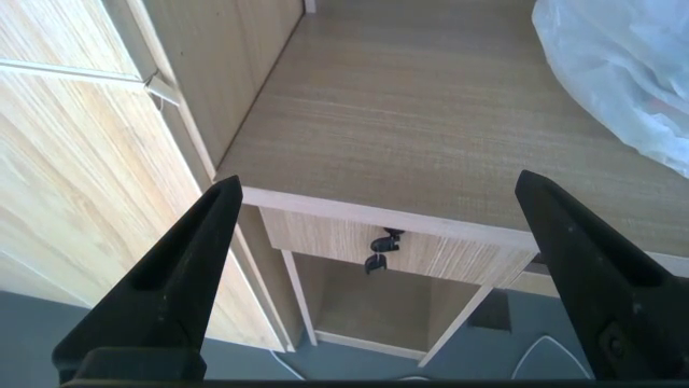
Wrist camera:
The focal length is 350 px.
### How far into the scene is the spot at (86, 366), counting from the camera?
approx. 6.2 centimeters

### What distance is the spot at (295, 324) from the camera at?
approx. 79.4 centimeters

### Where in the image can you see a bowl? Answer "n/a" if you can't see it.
n/a

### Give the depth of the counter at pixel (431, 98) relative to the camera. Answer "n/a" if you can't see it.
approx. 39.2 centimeters

